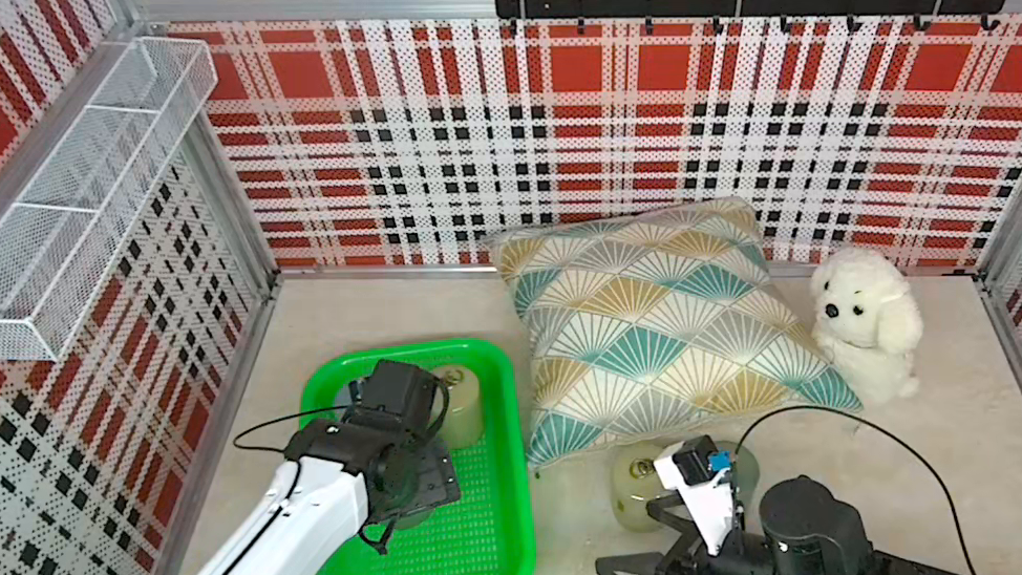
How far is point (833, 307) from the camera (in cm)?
95.5
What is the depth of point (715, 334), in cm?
95.4
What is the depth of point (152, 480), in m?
0.98
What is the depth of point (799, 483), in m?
0.59
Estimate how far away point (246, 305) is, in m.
1.25
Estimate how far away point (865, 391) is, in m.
0.99
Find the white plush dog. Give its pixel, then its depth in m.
(867, 315), 0.937 m
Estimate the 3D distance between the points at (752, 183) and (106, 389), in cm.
91.0
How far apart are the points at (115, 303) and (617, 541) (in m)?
0.66
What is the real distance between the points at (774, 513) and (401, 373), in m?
0.34
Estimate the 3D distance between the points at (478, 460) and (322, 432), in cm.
42.4
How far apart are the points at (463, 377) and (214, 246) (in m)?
0.48
